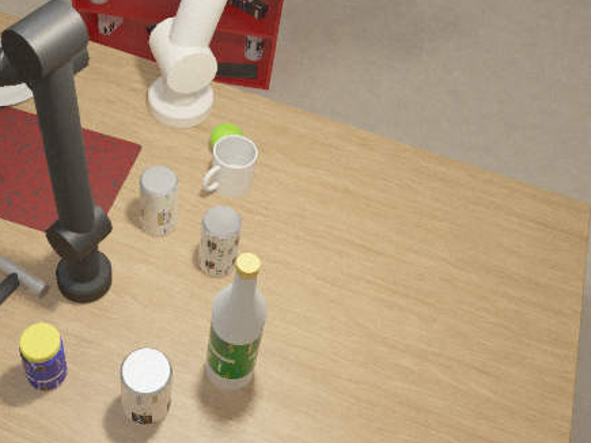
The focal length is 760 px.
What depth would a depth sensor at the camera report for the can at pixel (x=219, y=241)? Estimated at 1.225 m.
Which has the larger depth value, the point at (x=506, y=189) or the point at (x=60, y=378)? My answer is the point at (x=506, y=189).
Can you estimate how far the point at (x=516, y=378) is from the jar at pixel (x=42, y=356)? Around 0.744 m, point to point.
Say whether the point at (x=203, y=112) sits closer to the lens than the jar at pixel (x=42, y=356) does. Nope
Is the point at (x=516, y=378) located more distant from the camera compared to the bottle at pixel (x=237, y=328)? Yep
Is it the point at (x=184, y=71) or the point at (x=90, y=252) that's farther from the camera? It's the point at (x=184, y=71).
